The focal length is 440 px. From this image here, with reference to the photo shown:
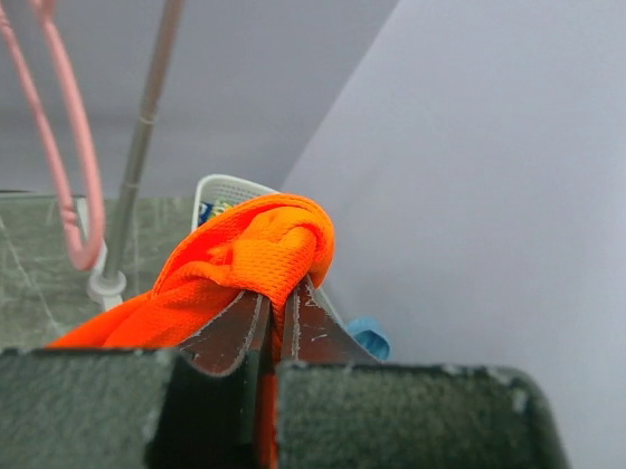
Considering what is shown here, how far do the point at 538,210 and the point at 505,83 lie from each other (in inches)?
8.12

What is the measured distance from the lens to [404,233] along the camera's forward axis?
85.5 cm

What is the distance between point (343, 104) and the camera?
93.8 cm

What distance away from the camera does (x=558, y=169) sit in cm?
64.2

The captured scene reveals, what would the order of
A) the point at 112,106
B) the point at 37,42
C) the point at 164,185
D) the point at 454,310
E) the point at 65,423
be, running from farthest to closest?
1. the point at 164,185
2. the point at 454,310
3. the point at 112,106
4. the point at 37,42
5. the point at 65,423

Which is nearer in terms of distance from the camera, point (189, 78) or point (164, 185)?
point (189, 78)

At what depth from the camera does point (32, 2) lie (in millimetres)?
376

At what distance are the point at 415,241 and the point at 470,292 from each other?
0.136m

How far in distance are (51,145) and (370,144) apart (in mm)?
620

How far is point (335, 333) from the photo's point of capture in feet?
0.293

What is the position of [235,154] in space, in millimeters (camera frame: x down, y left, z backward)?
(-174, 169, -944)

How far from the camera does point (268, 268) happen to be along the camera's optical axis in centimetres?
11.8

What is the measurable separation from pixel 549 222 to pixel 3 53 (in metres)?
0.814

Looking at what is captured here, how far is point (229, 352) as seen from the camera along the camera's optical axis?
0.077m

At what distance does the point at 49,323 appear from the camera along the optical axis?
2.116 ft

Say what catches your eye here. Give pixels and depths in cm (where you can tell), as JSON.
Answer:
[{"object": "shorts", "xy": [255, 250], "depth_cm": 12.3}, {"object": "pink hanger", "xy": [59, 144]}]

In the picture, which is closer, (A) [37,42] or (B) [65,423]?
(B) [65,423]

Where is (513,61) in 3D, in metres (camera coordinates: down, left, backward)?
(-0.268, -0.311, -0.673)
